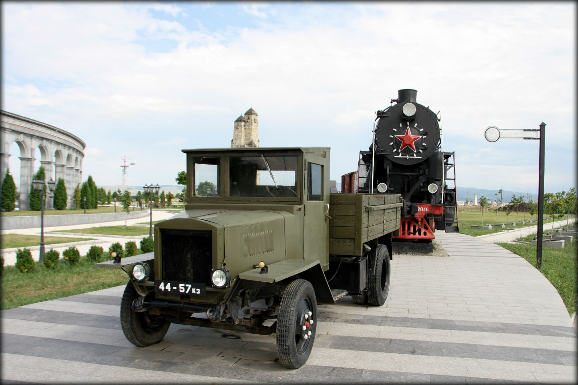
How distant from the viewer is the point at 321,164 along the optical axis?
604 centimetres

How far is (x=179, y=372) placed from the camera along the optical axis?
14.9ft

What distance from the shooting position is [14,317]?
21.4 ft

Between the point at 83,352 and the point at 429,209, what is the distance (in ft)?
32.7

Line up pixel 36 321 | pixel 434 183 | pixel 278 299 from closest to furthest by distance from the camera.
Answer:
pixel 278 299 → pixel 36 321 → pixel 434 183

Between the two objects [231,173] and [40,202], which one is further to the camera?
[40,202]

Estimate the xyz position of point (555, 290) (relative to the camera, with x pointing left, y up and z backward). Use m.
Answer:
(-5.40, -1.99, -8.70)

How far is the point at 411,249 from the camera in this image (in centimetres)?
1400

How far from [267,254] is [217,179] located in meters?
1.30

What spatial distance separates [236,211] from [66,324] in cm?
320

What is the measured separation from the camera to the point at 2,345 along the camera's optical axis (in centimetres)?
513

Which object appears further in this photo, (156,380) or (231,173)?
(231,173)

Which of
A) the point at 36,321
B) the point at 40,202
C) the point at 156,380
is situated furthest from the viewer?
the point at 40,202

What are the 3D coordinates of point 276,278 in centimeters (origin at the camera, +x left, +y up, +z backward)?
(12, -85, -426)

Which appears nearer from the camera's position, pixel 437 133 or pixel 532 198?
pixel 437 133

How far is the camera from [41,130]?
38.4 m

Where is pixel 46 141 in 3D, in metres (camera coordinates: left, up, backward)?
(22.45, 4.69, -39.78)

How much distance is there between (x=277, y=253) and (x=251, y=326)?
97 cm

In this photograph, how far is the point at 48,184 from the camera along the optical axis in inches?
731

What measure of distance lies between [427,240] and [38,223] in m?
24.5

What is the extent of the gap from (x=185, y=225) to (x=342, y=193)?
278cm

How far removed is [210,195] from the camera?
18.9 feet

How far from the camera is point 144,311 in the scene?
5.09 metres
